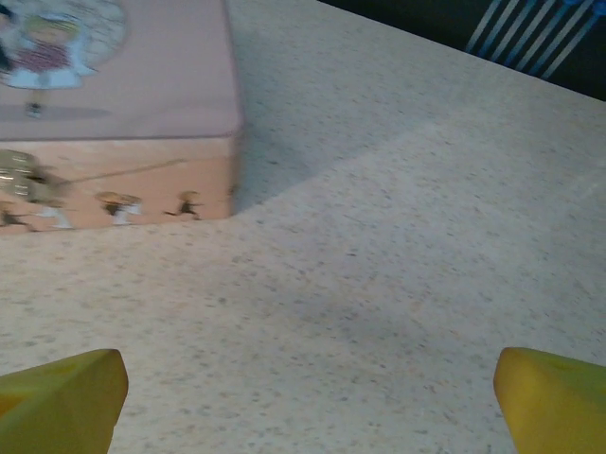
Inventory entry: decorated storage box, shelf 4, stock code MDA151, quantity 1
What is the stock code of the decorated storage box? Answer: The stock code is MDA151.
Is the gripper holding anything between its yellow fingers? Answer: No, there is nothing between the yellow fingers.
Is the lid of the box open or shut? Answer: It is shut.
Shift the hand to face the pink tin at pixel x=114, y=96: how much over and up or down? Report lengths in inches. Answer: 4.3 left and 1.9 up
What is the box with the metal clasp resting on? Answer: The box is resting on a pale speckled surface.
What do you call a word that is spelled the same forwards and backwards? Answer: A word spelled the same forwards and backwards is called a palindrome.
